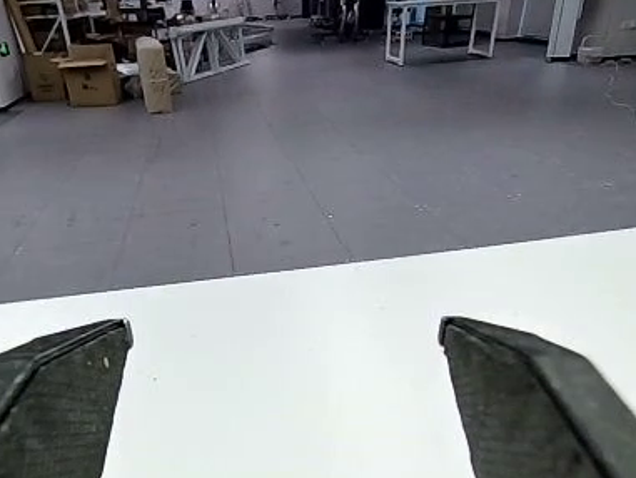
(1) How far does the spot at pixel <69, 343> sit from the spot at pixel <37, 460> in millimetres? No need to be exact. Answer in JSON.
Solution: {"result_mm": 20}
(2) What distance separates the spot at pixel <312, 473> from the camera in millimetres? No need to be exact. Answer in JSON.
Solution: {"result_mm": 267}
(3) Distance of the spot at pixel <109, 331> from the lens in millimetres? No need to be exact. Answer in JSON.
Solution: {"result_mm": 91}
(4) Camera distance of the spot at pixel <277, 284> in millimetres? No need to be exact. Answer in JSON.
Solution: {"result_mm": 453}
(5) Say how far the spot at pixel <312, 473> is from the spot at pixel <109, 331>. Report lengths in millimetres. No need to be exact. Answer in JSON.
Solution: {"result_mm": 212}
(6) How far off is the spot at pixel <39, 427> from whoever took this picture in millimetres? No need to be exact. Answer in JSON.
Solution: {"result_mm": 64}
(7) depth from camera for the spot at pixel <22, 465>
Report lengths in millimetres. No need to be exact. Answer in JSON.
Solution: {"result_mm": 59}
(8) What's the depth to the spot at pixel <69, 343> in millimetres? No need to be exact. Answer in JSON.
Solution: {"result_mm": 77}
